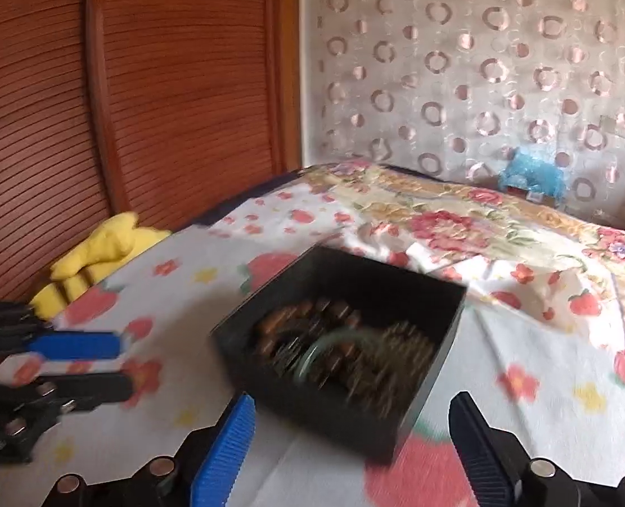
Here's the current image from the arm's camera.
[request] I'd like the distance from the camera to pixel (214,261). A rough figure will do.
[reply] 39cm
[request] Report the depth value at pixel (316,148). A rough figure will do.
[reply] 237cm
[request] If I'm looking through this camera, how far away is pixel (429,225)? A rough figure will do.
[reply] 106cm
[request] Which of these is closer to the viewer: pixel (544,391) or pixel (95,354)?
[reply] pixel (95,354)
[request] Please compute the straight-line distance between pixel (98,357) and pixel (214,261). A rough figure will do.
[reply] 23cm
